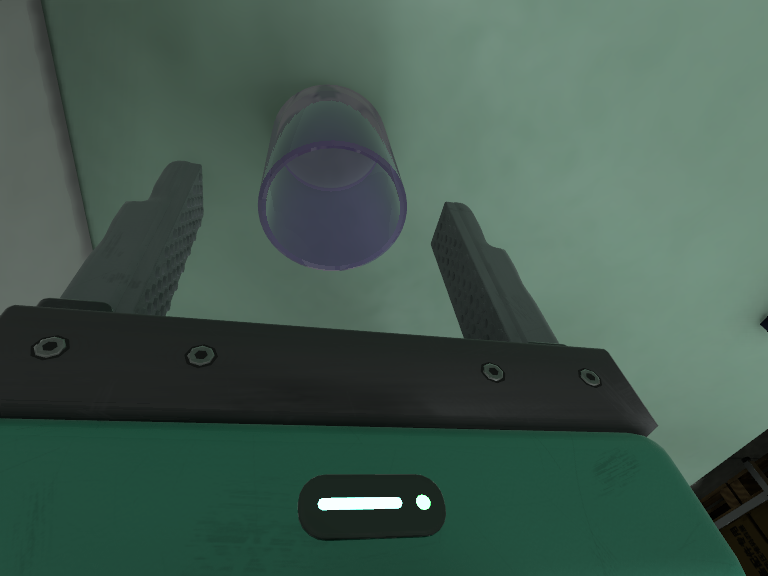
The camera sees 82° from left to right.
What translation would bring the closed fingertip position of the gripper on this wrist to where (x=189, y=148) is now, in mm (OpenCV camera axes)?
(-71, -36, 46)

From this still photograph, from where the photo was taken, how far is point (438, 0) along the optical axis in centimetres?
18.0

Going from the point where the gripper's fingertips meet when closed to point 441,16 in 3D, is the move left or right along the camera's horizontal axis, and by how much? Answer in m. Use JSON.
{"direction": "right", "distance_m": 0.045}

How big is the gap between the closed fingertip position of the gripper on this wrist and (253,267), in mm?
110

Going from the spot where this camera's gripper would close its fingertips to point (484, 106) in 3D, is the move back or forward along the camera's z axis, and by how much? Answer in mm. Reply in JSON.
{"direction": "forward", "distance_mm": 49}

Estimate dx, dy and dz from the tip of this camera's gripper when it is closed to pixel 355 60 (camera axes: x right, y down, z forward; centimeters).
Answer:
(0.8, -6.9, 3.0)

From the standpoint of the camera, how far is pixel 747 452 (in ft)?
7.867

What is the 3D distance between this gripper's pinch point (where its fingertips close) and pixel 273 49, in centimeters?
7.9

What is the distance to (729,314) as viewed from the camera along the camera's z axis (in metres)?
0.334

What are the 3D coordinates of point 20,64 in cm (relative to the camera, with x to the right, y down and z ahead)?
(-13.9, -8.5, 16.7)

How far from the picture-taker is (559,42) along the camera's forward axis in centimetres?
19.6

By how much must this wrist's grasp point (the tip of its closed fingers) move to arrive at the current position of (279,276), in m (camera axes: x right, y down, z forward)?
(-0.041, 0.023, 0.100)

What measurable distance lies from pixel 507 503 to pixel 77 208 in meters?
0.251

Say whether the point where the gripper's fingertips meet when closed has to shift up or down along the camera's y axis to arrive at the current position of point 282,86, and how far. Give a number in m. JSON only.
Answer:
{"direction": "up", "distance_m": 0.060}

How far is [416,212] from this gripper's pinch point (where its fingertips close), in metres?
0.092

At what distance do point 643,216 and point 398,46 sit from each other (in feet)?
0.585

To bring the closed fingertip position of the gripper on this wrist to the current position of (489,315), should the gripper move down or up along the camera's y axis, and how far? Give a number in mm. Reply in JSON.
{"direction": "down", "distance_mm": 37}

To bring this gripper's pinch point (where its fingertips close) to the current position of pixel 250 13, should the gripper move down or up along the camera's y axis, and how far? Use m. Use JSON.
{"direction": "up", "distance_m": 0.080}

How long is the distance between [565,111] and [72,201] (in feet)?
0.819

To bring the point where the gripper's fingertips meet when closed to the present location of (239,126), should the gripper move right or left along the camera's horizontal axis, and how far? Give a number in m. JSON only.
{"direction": "left", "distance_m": 0.046}
